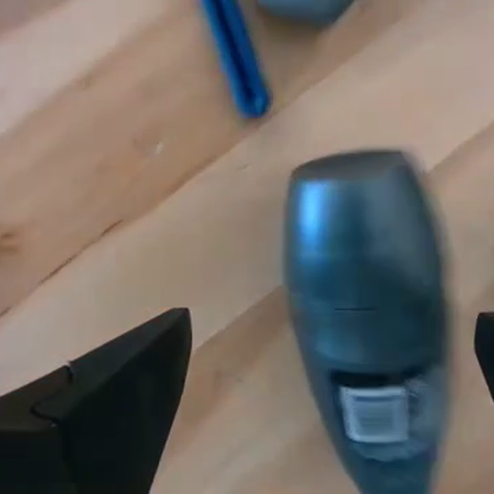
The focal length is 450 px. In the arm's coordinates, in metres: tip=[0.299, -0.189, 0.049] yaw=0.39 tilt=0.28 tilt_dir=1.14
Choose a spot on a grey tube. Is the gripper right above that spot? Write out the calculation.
Grey tube: at (367, 309)
Spot straight below the gripper: (322, 314)
Error right in the picture ≈ 0.012 m
Error up in the picture ≈ 0.002 m
Picture right, in the arm's axes = (cos(yaw), sin(yaw)) = (cos(0.39), sin(0.39)) = (0.925, 0.380)
Picture up, in the arm's axes = (-sin(yaw), cos(yaw)) = (-0.380, 0.925)
Move = error right × picture right + error up × picture up = 0.012 × (0.925, 0.380) + 0.002 × (-0.380, 0.925) = (0.010, 0.006) m
New position = tip + move = (0.299, -0.189) + (0.010, 0.006) = (0.309, -0.183) m
Distance to move = √(0.010² + 0.006²) = 0.012 m
Lined up (within 0.02 m)? 0.012 < 0.02, so yes
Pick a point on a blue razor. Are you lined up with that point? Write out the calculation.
Blue razor: at (233, 58)
Spot straight below the gripper: (322, 314)
Error right in the picture ≈ -0.021 m
Error up in the picture ≈ 0.072 m
Picture right, in the arm's axes = (cos(yaw), sin(yaw)) = (cos(0.39), sin(0.39)) = (0.925, 0.380)
Picture up, in the arm's axes = (-sin(yaw), cos(yaw)) = (-0.380, 0.925)
Move = error right × picture right + error up × picture up = -0.021 × (0.925, 0.380) + 0.072 × (-0.380, 0.925) = (-0.047, 0.059) m
New position = tip + move = (0.299, -0.189) + (-0.047, 0.059) = (0.252, -0.130) m
Distance to move = √((-0.047)² + 0.059²) = 0.075 m
Lined up (within 0.02 m)? 0.075 ≥ 0.02, so no
